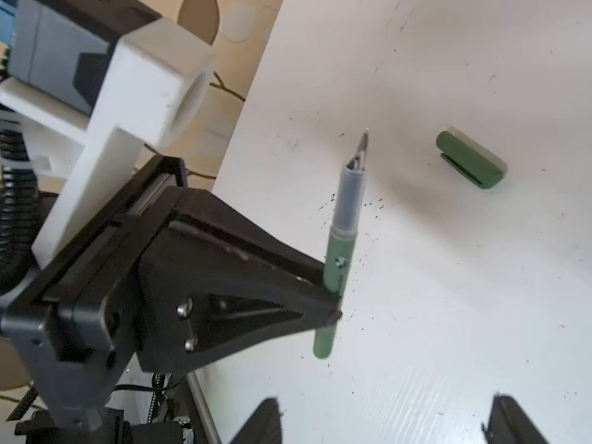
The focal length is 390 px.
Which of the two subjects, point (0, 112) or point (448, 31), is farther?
point (448, 31)

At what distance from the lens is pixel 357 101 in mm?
373

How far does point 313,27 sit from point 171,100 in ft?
1.369

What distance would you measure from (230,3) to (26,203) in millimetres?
566

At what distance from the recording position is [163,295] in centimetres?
16.8

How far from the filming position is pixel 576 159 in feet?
0.604

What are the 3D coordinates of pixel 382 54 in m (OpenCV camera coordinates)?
(0.085, -0.150, 0.356)

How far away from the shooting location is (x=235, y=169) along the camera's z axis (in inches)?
23.11

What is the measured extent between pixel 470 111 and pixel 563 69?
65mm

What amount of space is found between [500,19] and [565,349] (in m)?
0.210

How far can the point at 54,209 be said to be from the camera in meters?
0.161

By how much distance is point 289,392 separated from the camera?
1.192 ft

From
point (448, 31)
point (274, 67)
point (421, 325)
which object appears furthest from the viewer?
point (274, 67)

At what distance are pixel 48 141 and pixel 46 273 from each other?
0.043 metres

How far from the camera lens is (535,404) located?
0.182m

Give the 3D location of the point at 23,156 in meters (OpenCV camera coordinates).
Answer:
(-0.093, -0.023, 0.165)

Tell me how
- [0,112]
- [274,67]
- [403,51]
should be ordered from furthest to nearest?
1. [274,67]
2. [403,51]
3. [0,112]

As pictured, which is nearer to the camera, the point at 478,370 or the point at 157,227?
the point at 157,227

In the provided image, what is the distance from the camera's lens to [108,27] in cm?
12.0

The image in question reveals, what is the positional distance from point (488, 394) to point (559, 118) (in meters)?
0.154

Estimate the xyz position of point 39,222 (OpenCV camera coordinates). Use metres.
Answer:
(-0.096, -0.001, 0.181)

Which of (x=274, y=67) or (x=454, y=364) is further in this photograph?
(x=274, y=67)

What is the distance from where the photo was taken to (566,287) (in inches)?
7.00
